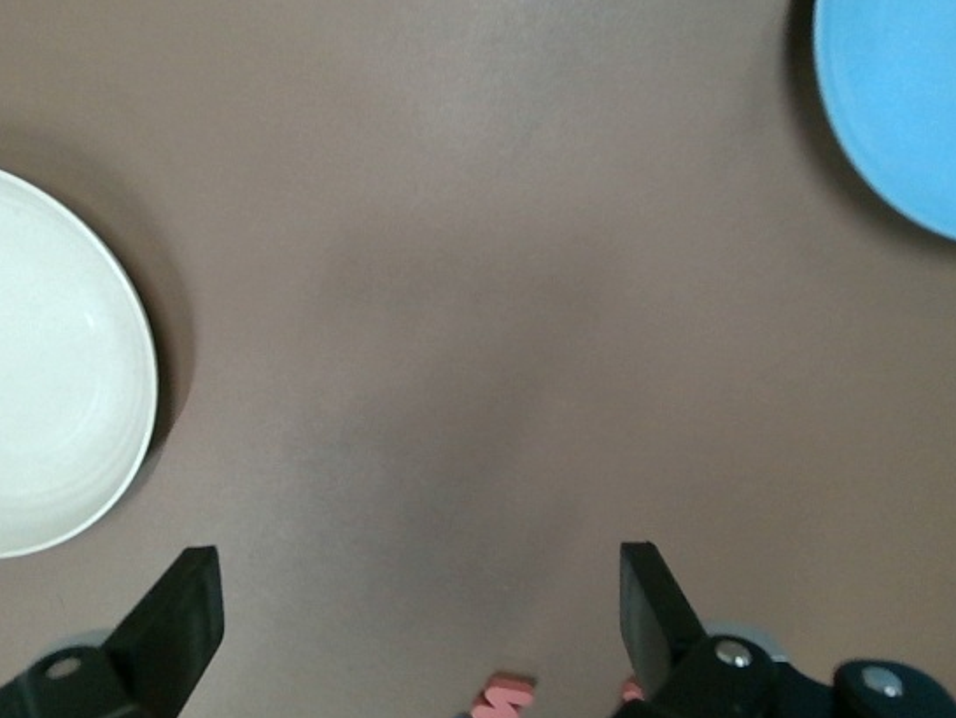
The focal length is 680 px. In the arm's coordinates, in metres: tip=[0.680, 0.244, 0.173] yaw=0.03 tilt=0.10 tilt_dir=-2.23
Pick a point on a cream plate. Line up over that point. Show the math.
Cream plate: at (28, 352)
Where the gripper would land: (462, 361)
Offset right in the picture ≈ -0.215 m
Offset up in the picture ≈ 0.007 m
Picture right, in the arm's axes = (cos(yaw), sin(yaw)) = (cos(0.03), sin(0.03)) = (1.000, 0.030)
Picture up, in the arm's axes = (-sin(yaw), cos(yaw)) = (-0.030, 1.000)
Move = offset right × picture right + offset up × picture up = -0.215 × (1.000, 0.030) + 0.007 × (-0.030, 1.000) = (-0.215, 0.001) m
Goal = tip + move = (0.680, 0.244) + (-0.215, 0.001) = (0.465, 0.245) m
Distance to move = √((-0.215)² + 0.001²) = 0.215 m
Lined up already (within 0.02 m)? 0.215 ≥ 0.02, so no
